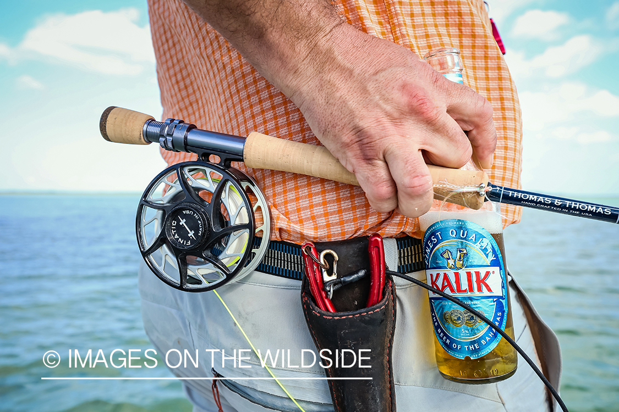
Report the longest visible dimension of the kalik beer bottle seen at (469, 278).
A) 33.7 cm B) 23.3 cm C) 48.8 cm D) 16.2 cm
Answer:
B)
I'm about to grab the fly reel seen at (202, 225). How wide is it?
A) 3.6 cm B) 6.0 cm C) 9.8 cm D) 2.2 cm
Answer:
C)
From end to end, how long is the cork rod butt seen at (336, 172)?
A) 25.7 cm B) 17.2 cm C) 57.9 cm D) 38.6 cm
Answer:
B)
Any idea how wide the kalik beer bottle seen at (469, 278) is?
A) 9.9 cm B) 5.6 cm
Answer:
B)
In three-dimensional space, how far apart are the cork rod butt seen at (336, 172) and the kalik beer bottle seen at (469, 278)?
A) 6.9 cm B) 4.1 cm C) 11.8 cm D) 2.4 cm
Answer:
C)
